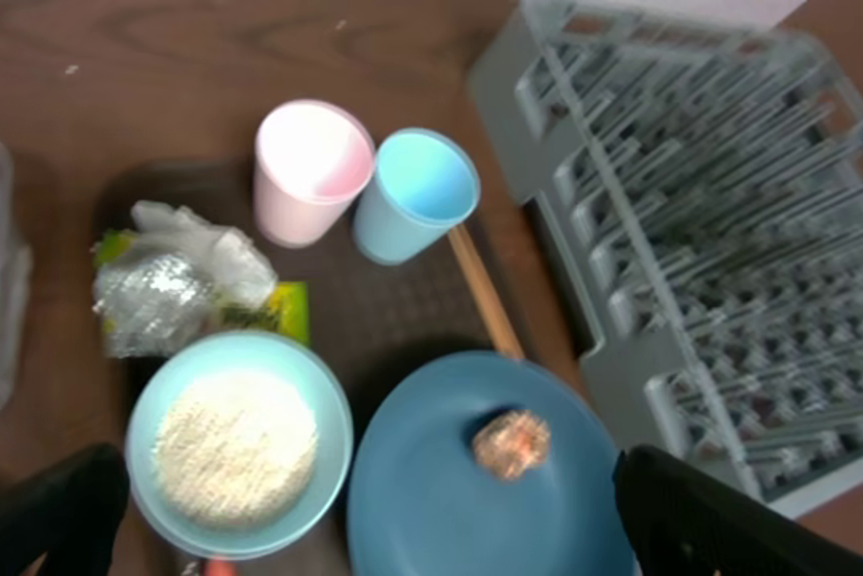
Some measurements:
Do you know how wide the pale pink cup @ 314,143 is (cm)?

7.4 cm

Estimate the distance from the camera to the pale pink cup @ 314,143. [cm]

36.2 cm

